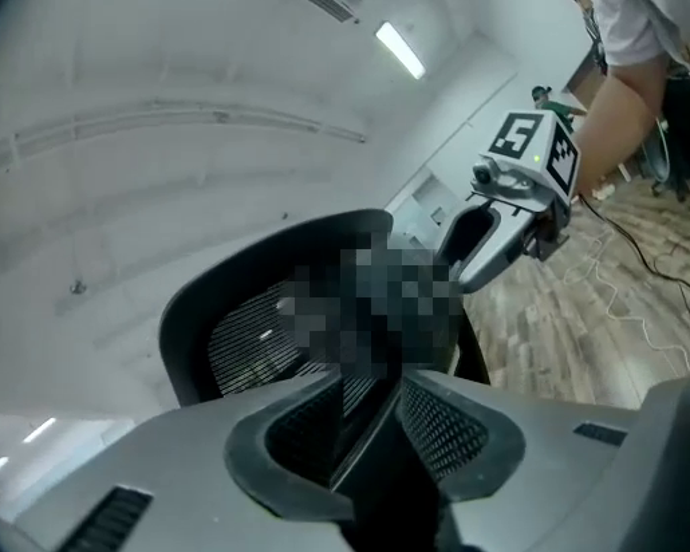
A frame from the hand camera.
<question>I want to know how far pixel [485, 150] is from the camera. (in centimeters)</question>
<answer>Around 16.2 cm.</answer>
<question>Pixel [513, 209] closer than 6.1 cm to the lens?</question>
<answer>No.</answer>
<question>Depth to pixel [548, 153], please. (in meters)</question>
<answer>Around 0.102 m.</answer>
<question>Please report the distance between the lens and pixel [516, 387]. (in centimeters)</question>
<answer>Around 109.7 cm.</answer>
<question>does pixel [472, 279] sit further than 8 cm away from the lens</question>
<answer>Yes.</answer>
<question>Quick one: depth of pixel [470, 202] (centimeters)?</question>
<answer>Around 19.7 cm.</answer>
